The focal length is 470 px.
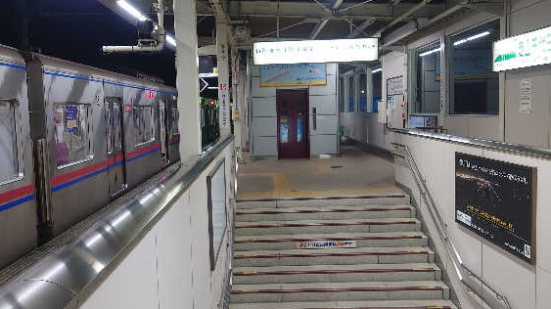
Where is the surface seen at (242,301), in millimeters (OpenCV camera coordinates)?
(-438, 1922, 6162)

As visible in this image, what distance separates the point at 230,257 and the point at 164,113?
4.07 metres

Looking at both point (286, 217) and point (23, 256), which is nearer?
point (23, 256)

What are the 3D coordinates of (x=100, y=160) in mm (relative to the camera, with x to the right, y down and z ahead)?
(-2159, 78, 5748)

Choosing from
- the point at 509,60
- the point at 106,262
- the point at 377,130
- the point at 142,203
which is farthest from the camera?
the point at 377,130

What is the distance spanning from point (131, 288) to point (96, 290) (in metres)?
0.35

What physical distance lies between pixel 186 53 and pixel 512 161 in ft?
11.1

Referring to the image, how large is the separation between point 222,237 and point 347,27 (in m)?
8.92

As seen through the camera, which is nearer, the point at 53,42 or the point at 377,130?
the point at 53,42

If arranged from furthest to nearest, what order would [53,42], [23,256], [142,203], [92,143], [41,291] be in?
[53,42]
[92,143]
[23,256]
[142,203]
[41,291]

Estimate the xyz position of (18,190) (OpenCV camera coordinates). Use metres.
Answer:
(-2.09, 0.29, 3.75)

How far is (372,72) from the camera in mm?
18266

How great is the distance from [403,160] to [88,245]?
691 centimetres

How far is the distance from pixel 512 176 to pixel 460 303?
2.17m

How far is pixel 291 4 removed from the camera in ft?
30.8

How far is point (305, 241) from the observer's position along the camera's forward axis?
6857 millimetres

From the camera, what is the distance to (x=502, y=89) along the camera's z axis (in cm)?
746

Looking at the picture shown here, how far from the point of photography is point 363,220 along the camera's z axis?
7.15 m

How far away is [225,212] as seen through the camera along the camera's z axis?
584 centimetres

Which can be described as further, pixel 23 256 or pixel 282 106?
pixel 282 106

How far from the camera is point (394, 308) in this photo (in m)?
5.91

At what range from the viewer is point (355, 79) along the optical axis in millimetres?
21945

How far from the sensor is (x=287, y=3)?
30.8 ft
